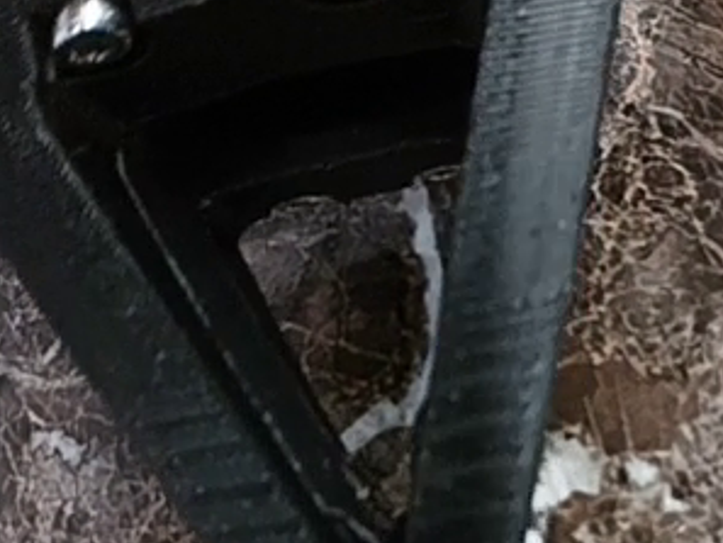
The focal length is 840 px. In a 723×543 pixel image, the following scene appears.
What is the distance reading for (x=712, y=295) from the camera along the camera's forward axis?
0.141 m

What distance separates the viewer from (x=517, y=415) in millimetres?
62

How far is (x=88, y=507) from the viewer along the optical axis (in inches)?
6.32

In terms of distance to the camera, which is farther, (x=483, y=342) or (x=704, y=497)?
(x=704, y=497)

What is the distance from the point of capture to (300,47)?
0.231 ft

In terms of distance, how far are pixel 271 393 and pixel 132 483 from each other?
0.313 ft

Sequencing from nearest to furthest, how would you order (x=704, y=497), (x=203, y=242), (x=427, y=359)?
(x=203, y=242)
(x=704, y=497)
(x=427, y=359)

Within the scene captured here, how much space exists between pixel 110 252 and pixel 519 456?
0.118 ft

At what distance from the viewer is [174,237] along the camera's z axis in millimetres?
78

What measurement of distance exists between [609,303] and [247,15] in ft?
0.333

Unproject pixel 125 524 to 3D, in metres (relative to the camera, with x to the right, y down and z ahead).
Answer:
(-0.048, 0.048, 0.156)

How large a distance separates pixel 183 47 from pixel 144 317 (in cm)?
2.2

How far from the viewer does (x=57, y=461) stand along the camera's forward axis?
0.169m

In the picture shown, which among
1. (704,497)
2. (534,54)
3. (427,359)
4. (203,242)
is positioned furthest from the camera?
(427,359)

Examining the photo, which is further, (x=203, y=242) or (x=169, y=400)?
(x=203, y=242)

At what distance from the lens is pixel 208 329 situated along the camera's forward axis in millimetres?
71

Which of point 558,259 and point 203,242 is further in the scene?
point 203,242

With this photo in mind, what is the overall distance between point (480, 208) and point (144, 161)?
0.125ft

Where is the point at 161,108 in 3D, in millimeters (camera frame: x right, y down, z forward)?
(-19, -15, 75)

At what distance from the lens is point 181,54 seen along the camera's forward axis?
6.8 centimetres

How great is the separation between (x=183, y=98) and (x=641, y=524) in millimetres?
98

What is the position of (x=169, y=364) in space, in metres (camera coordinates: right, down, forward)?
(-0.015, 0.007, 0.065)

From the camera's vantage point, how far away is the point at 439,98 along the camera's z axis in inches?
3.96
